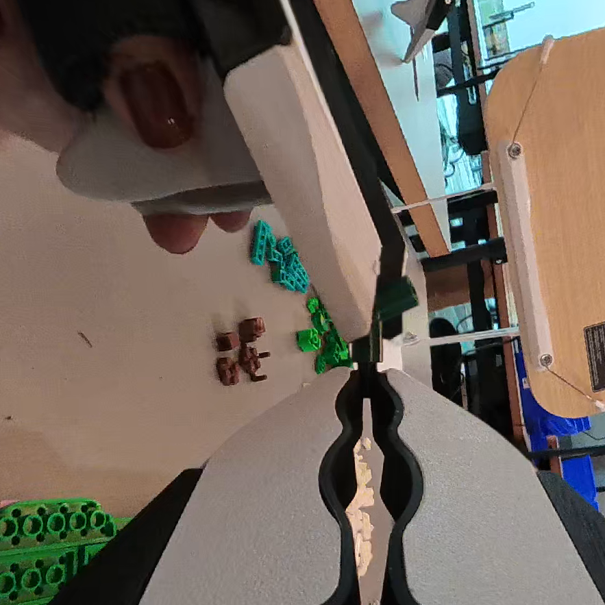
the thin dark green plate located at (x=368, y=345) or the bright green studded plate located at (x=37, y=562) nearer camera: thin dark green plate
the thin dark green plate located at (x=368, y=345) to the bright green studded plate located at (x=37, y=562) dist (cm): 12.9
pixel (x=39, y=189) depth from viewpoint (cm): 23.6
range pixel (x=358, y=368) to pixel (x=579, y=403) (cm): 49.2
pixel (x=358, y=368) z distance from camera (cm): 12.7
